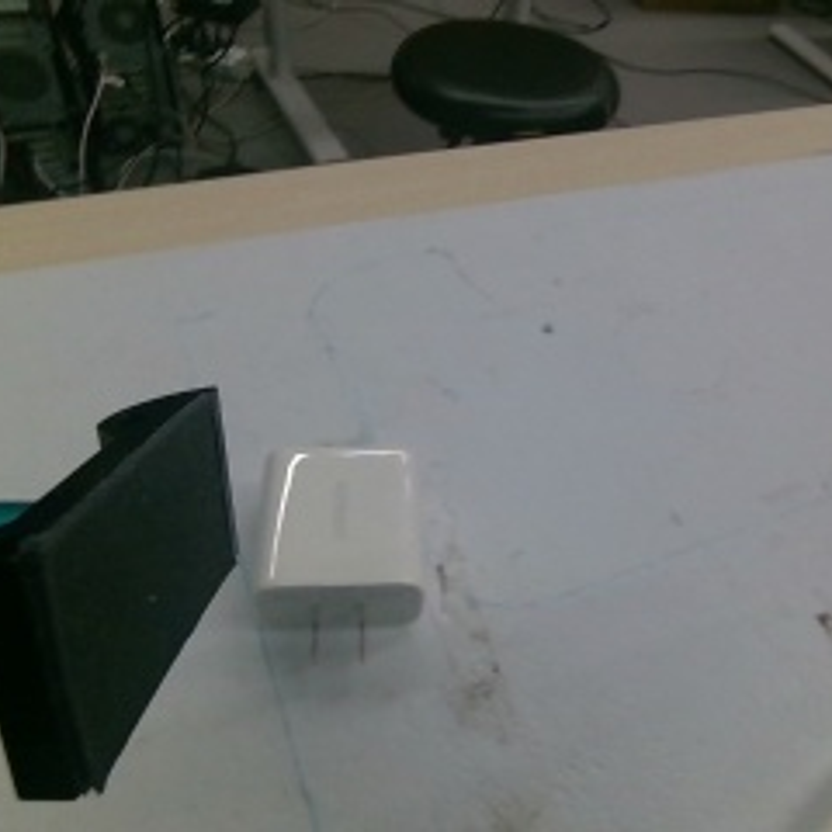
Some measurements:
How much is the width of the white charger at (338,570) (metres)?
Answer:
I'd say 0.043 metres.
